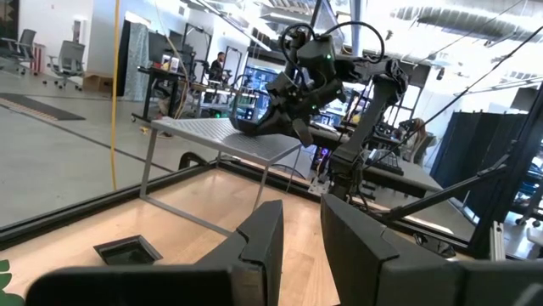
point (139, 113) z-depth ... 16 feet
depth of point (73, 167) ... 8 feet
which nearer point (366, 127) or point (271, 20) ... point (366, 127)
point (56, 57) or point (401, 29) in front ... point (401, 29)
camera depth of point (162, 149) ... 11 feet
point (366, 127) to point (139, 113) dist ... 16 feet
